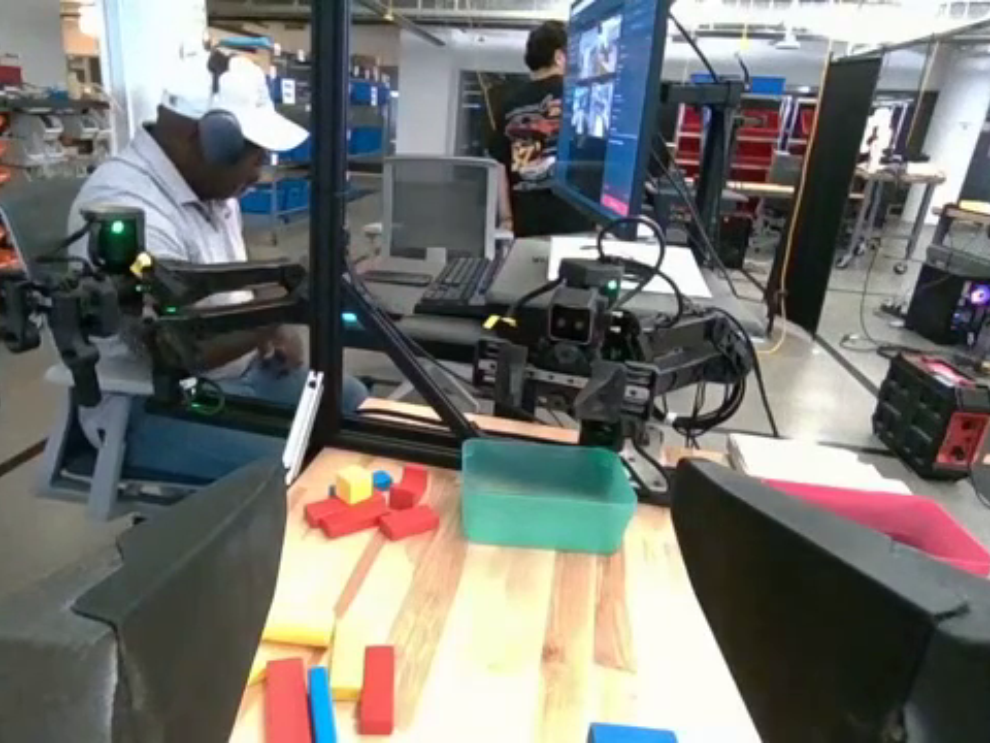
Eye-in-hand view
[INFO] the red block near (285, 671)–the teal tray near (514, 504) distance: 28.8 centimetres
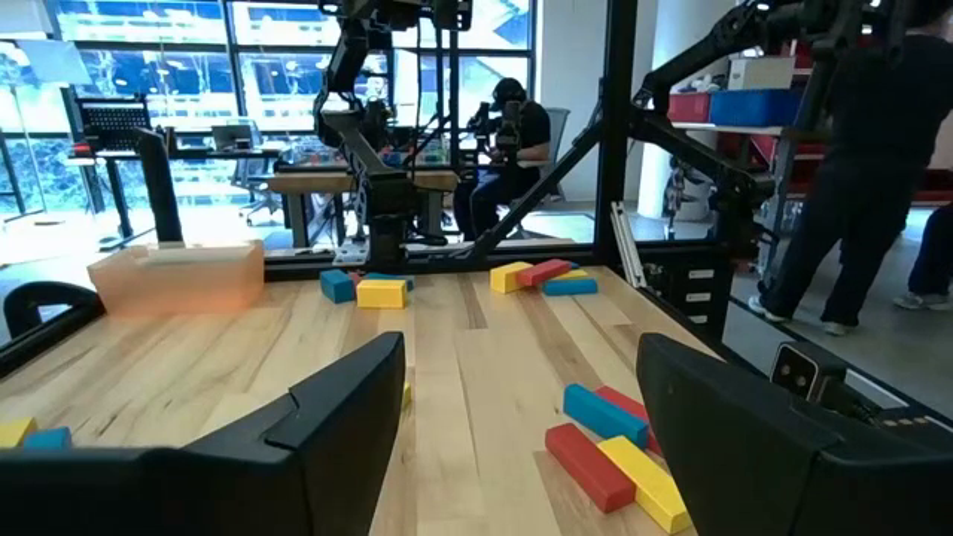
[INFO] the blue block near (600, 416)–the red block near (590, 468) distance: 6.0 centimetres
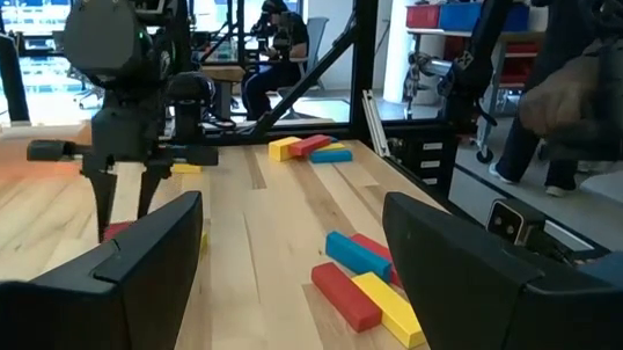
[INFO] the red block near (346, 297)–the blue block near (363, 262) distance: 5.4 centimetres
